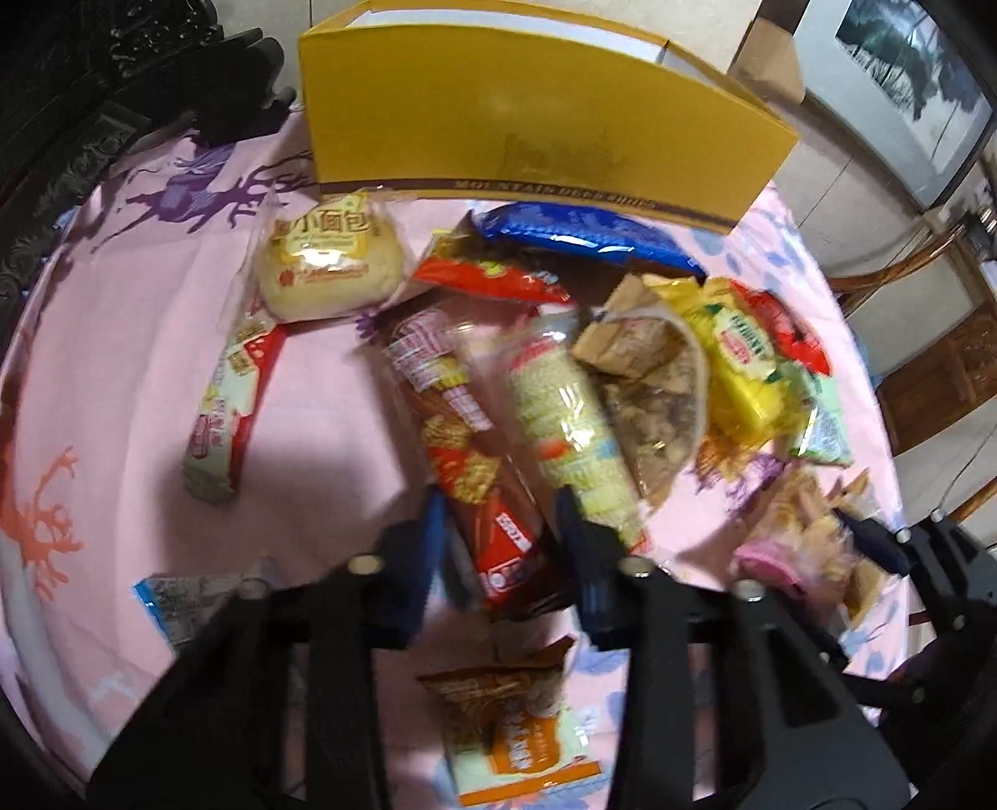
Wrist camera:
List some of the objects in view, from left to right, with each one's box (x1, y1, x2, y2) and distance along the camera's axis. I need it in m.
1. red snack packet: [183, 296, 286, 502]; 0.124 m
2. wrapped bread bun: [256, 192, 404, 322]; 0.147 m
3. yellow cardboard box: [299, 0, 797, 232]; 0.160 m
4. red snack packet: [413, 253, 571, 304]; 0.161 m
5. blue snack package: [474, 202, 706, 284]; 0.154 m
6. clear plastic snack bag: [507, 307, 646, 549]; 0.130 m
7. yellow snack bag: [643, 274, 799, 448]; 0.152 m
8. red snack packet: [730, 280, 831, 376]; 0.179 m
9. green yellow snack package: [782, 361, 854, 467]; 0.165 m

